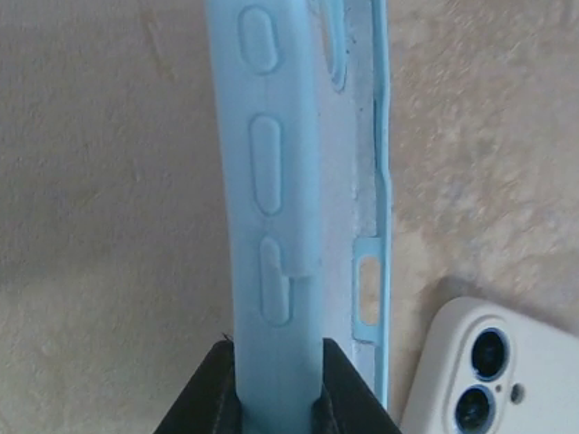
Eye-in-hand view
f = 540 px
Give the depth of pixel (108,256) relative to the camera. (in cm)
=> approx. 13.2 cm
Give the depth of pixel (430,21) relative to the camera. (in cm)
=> approx. 17.1 cm
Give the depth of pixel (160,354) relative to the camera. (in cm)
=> approx. 13.9 cm
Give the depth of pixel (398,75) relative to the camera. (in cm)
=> approx. 16.7 cm
